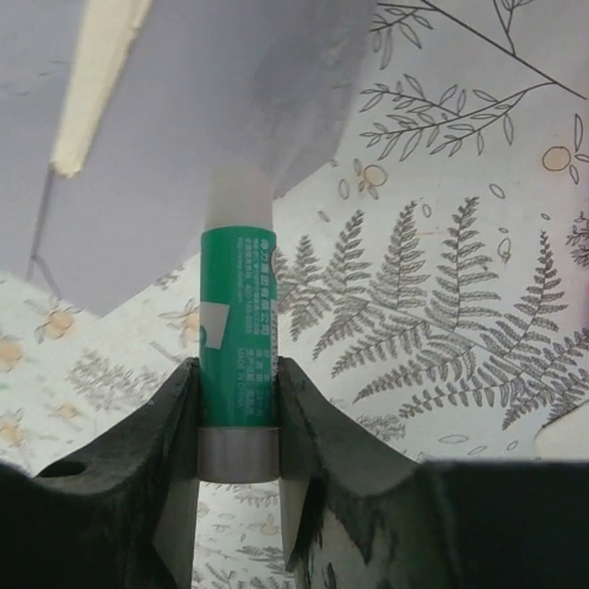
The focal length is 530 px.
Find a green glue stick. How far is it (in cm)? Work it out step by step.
Pixel: (238, 435)
Opposite edges: (238, 167), (238, 482)
Span in pixels = 482 - 167 = 315 px
Physical span ≈ 7.8 cm
Depth = focal length * physical span / span in pixels = 530 * 7.8 / 315 = 13.1 cm
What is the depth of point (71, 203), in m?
0.196
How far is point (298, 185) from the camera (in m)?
0.182
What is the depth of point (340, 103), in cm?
16.4
